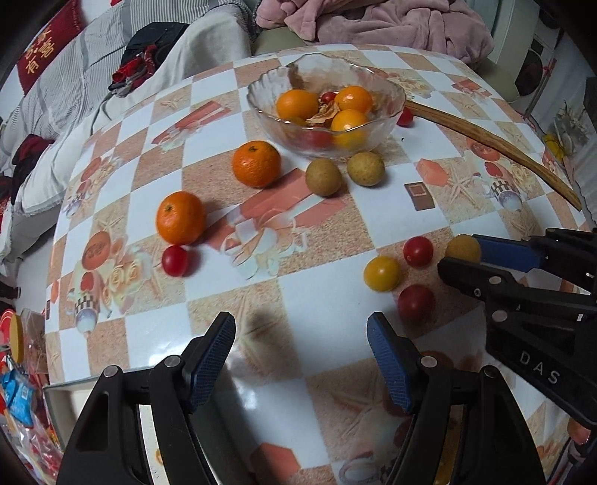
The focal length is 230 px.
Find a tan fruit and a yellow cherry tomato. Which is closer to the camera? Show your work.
Tan fruit: pixel (365, 167), depth ≈ 14.5 cm
Yellow cherry tomato: pixel (382, 271), depth ≈ 12.3 cm
Depths: 12.3 < 14.5
Closer: yellow cherry tomato
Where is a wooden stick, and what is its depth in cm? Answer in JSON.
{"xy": [477, 133], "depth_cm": 17.2}
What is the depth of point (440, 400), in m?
0.051
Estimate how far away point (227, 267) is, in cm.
14.9
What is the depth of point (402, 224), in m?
0.151
